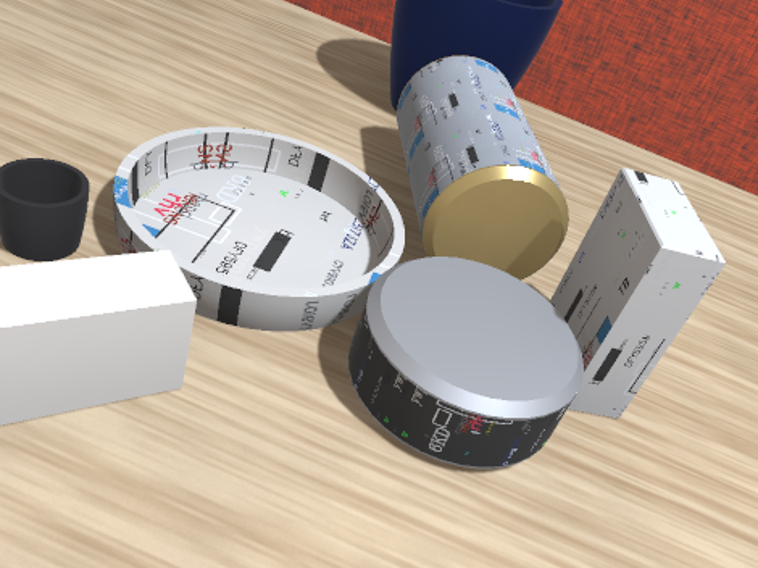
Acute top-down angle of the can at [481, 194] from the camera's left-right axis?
85 degrees
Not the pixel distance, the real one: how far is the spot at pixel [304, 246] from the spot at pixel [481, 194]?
8 cm
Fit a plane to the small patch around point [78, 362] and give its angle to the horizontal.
90 degrees
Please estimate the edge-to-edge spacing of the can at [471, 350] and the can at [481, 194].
2 cm
